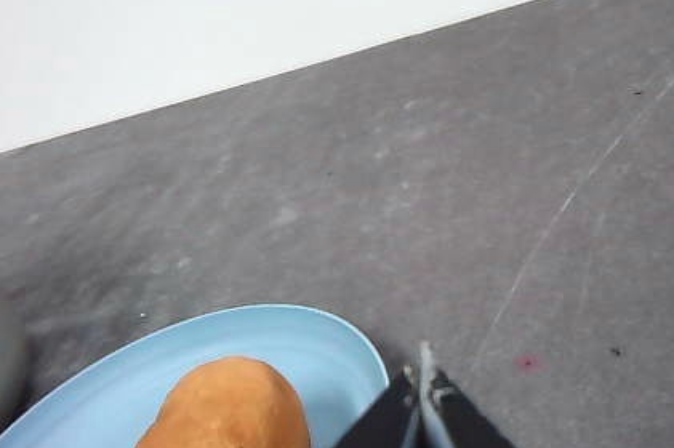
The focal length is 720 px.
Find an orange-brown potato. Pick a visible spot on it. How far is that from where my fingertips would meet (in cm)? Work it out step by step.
Where the fingertips would meet: pixel (421, 386), depth ≈ 13.4 cm
Orange-brown potato: pixel (226, 442), depth ≈ 24.3 cm
Forward = object depth - fingertip depth = 24.3 - 13.4 = 10.9 cm
Right of the fingertips ≈ -6.6 cm
Down from the fingertips ≈ 4.0 cm
Distance = √(forward² + right² + down²) = √(10.9² + (-6.6)² + 4.0²) = 13.4 cm
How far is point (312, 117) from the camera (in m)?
0.64
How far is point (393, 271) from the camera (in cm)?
40.2
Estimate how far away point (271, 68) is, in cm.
79.7
